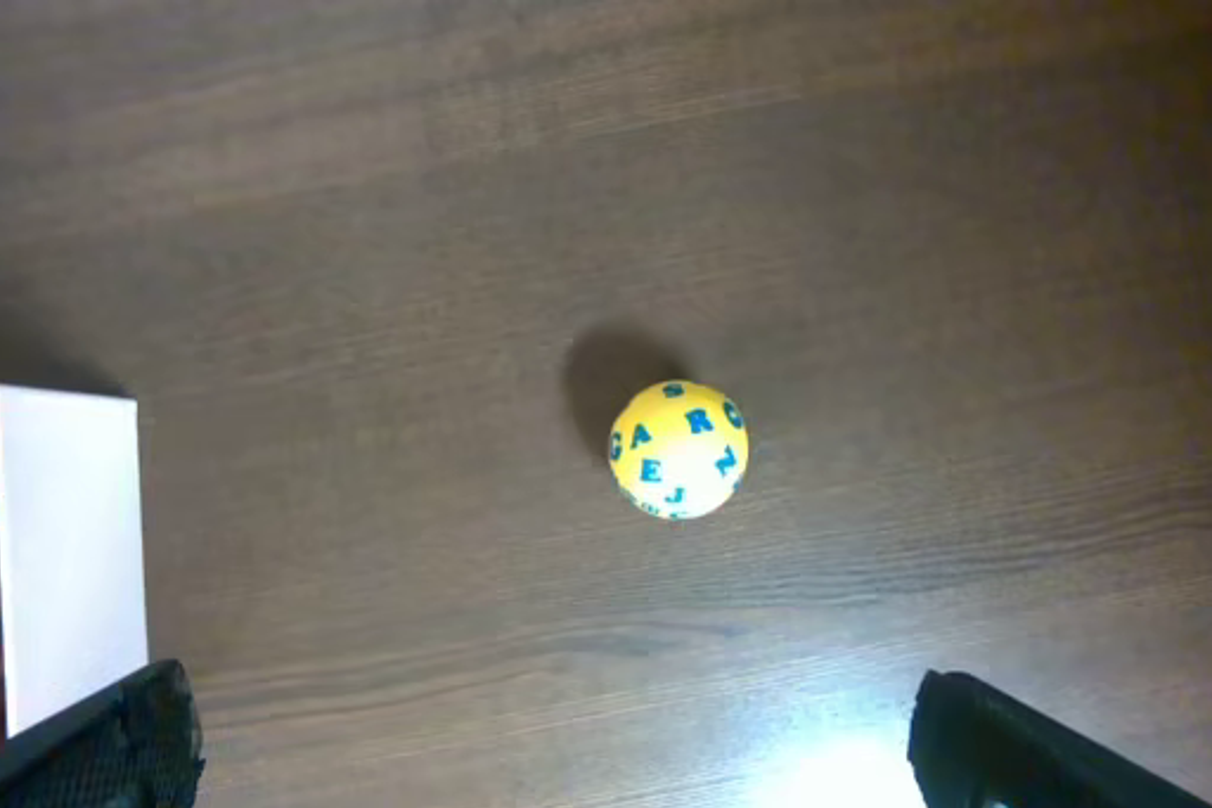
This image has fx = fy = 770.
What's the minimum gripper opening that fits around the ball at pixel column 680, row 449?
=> 6.3 cm
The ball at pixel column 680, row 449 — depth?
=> 34.2 cm
